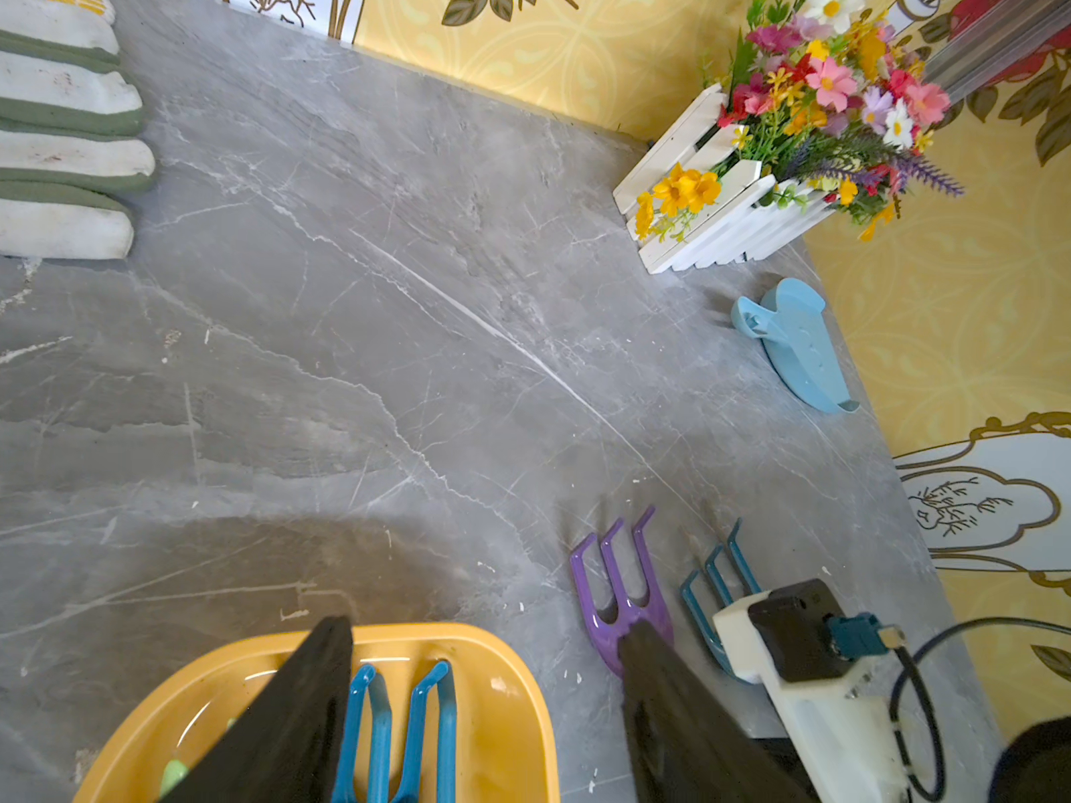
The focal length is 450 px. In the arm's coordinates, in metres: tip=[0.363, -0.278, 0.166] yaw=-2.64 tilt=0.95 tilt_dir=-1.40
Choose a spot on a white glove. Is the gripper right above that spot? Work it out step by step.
White glove: pixel (7, 188)
Spot straight below the gripper: (374, 621)
Error right in the picture ≈ -0.189 m
Error up in the picture ≈ 0.184 m
Picture right, in the arm's axes = (cos(yaw), sin(yaw)) = (cos(-2.64), sin(-2.64)) = (-0.877, -0.481)
Picture up, in the arm's axes = (-sin(yaw), cos(yaw)) = (0.481, -0.877)
Move = error right × picture right + error up × picture up = -0.189 × (-0.877, -0.481) + 0.184 × (0.481, -0.877) = (0.254, -0.070) m
Goal = tip + move = (0.363, -0.278) + (0.254, -0.070) = (0.617, -0.348) m
Distance to move = √(0.254² + (-0.070)²) = 0.263 m
Lined up (within 0.02 m)? 0.263 ≥ 0.02, so no
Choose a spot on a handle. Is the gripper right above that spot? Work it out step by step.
Handle: pixel (752, 319)
Spot straight below the gripper: (374, 621)
Error right in the picture ≈ 0.344 m
Error up in the picture ≈ 0.231 m
Picture right, in the arm's axes = (cos(yaw), sin(yaw)) = (cos(-2.64), sin(-2.64)) = (-0.877, -0.481)
Picture up, in the arm's axes = (-sin(yaw), cos(yaw)) = (0.481, -0.877)
Move = error right × picture right + error up × picture up = 0.344 × (-0.877, -0.481) + 0.231 × (0.481, -0.877) = (-0.191, -0.368) m
Goal = tip + move = (0.363, -0.278) + (-0.191, -0.368) = (0.172, -0.646) m
Distance to move = √((-0.191)² + (-0.368)²) = 0.415 m
Lined up (within 0.02 m)? 0.415 ≥ 0.02, so no
